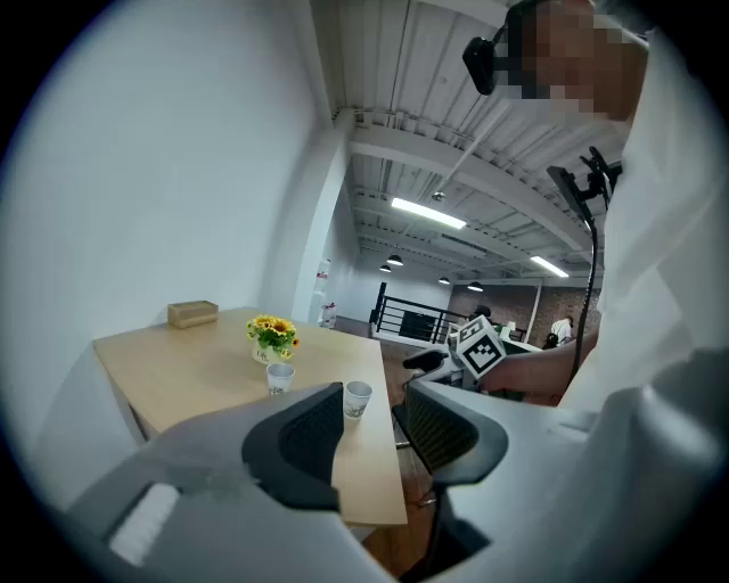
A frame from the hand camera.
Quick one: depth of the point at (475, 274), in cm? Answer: 430
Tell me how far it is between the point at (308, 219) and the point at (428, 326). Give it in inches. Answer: 125
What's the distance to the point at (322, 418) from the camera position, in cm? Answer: 9
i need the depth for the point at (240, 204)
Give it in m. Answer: 0.81
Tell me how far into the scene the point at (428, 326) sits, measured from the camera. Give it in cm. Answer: 357
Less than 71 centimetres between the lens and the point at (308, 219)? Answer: No.
